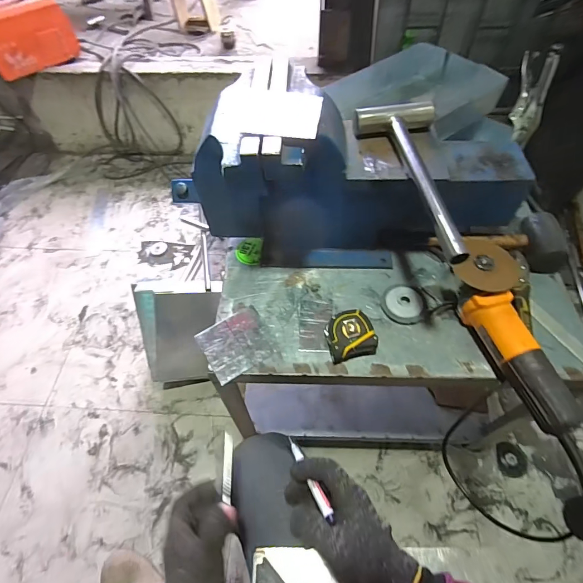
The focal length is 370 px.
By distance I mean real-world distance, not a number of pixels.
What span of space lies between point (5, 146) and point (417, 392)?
1970mm

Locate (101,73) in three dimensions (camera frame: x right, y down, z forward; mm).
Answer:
(-723, -831, 1400)

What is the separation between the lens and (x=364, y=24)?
4.236 ft

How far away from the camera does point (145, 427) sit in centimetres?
104.0

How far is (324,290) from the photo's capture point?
2.140 ft

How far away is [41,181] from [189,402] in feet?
4.04

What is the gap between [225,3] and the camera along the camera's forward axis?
7.228ft

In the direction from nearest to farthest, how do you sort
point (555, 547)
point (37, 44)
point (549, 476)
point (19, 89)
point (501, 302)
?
point (501, 302)
point (555, 547)
point (549, 476)
point (37, 44)
point (19, 89)

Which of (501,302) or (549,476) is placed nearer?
(501,302)

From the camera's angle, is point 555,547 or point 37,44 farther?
point 37,44

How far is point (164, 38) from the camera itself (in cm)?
184.4

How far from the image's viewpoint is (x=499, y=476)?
91.3 centimetres

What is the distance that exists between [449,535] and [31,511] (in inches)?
40.60

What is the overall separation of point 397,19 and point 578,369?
130.6cm

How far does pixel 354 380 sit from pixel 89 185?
1.56 meters

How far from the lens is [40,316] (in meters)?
1.26

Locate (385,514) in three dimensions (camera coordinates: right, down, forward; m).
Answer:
(0.228, 0.542, 0.893)

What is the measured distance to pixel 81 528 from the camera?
0.90 meters

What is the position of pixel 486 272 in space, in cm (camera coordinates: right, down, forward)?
(29.3, -2.8, 55.2)

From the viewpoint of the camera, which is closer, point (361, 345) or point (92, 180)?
point (361, 345)

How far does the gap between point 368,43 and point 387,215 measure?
101.5 cm

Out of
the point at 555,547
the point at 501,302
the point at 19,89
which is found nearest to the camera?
the point at 501,302

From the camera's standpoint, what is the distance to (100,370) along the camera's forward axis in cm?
113.8
